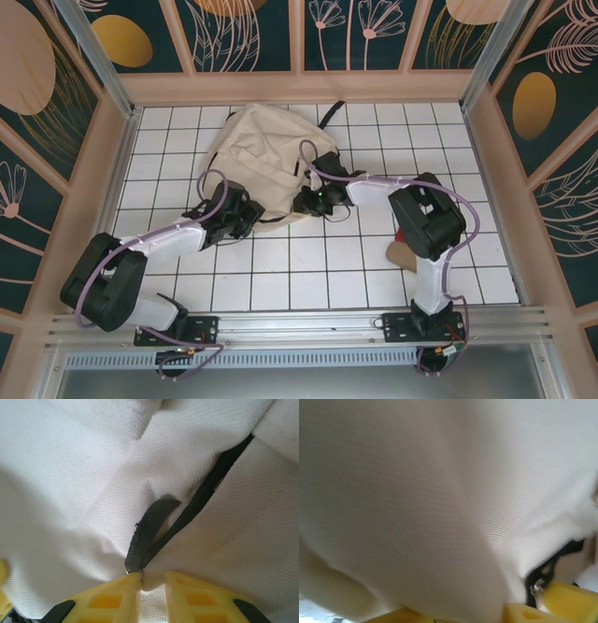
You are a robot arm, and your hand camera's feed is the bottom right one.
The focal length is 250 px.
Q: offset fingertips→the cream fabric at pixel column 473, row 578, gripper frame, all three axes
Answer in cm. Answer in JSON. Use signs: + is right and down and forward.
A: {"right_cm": 0.1, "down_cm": -1.9, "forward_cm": -0.3}
